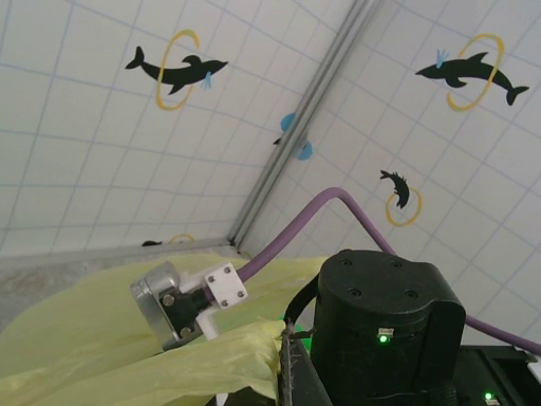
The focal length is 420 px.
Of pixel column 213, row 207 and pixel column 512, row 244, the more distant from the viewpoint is pixel column 213, row 207.
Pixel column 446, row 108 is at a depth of 0.76 m.
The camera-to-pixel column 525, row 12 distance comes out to 0.69 m.
